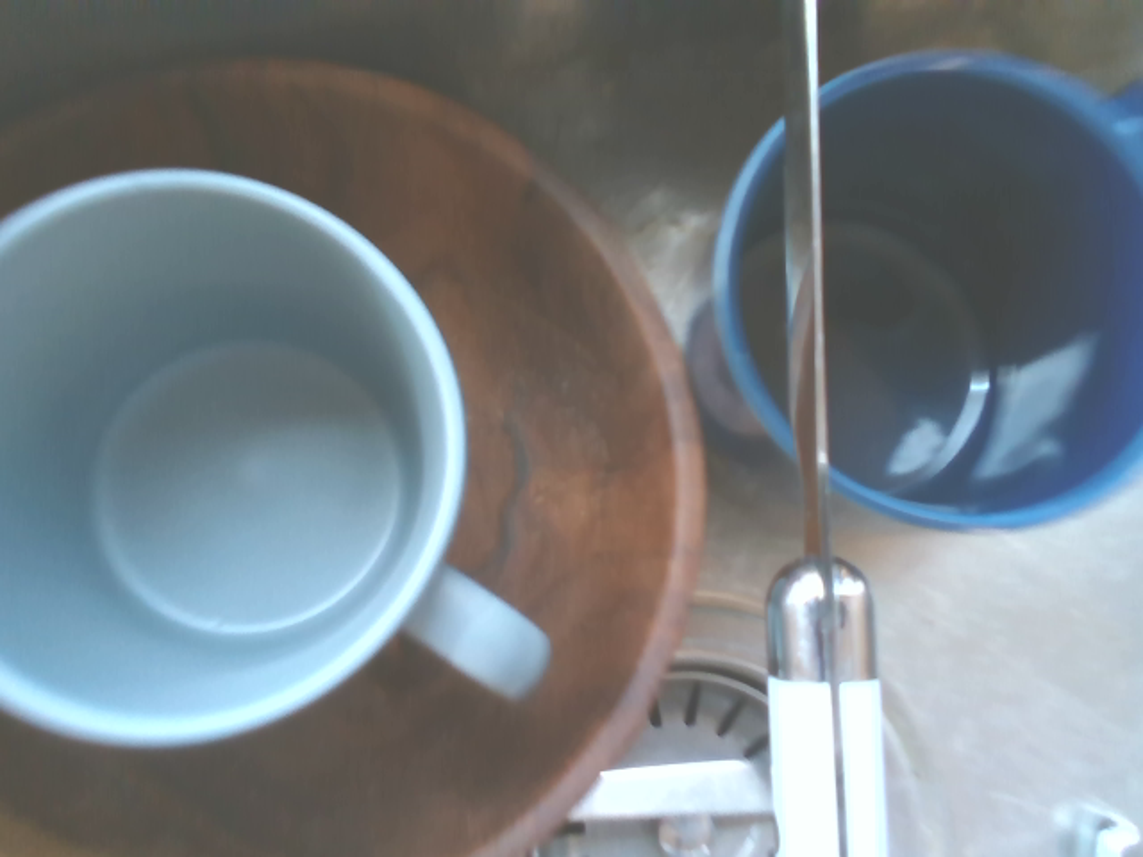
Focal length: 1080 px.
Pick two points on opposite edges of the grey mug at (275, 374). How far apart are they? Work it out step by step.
Real span ≈ 8.8 cm
Edge pixels: (275, 188), (275, 718)
Span in pixels = 718 - 188 = 530 px
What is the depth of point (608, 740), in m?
0.222
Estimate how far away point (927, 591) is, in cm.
29.8
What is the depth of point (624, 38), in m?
0.306
